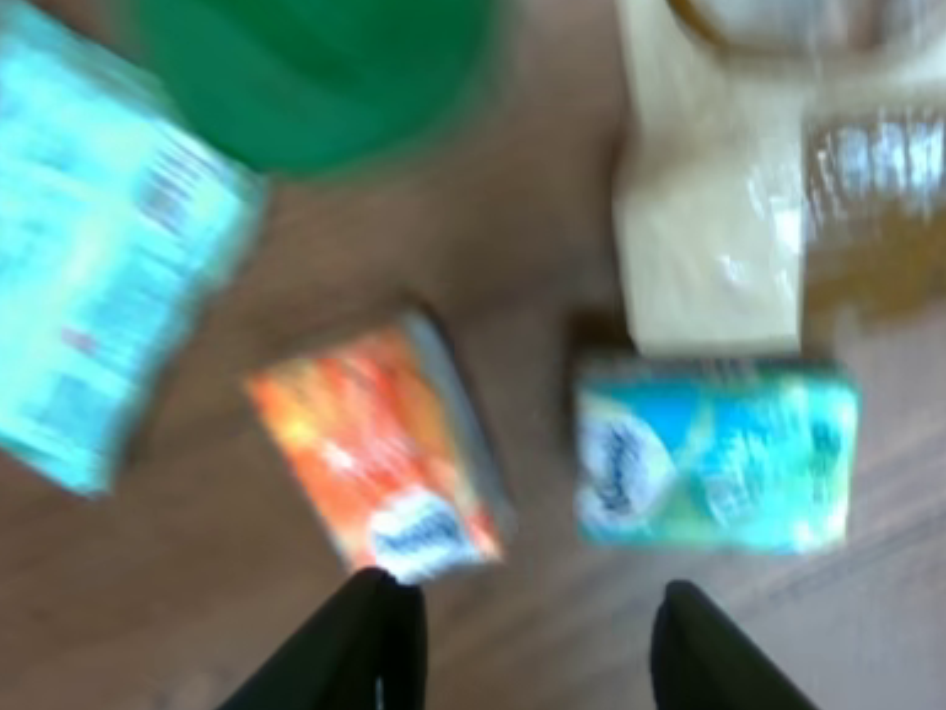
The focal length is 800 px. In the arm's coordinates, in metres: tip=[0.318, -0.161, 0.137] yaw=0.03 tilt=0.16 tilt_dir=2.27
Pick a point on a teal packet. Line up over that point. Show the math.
Teal packet: pixel (716, 438)
Going straight down, the gripper lands at: (584, 288)
Offset right in the image ≈ 0.037 m
Offset up in the image ≈ -0.033 m
Image right, in the arm's axes = (cos(yaw), sin(yaw)) = (cos(0.03), sin(0.03)) = (1.000, 0.030)
Image up, in the arm's axes = (-sin(yaw), cos(yaw)) = (-0.030, 1.000)
Move = offset right × image right + offset up × image up = 0.037 × (1.000, 0.030) + (-0.033) × (-0.030, 1.000) = (0.038, -0.032) m
Target = tip + move = (0.318, -0.161) + (0.038, -0.032) = (0.356, -0.193) m
Length of the move = √(0.038² + (-0.032)²) = 0.050 m
Lined up before the move (within 0.02 m)? 0.050 ≥ 0.02, so no
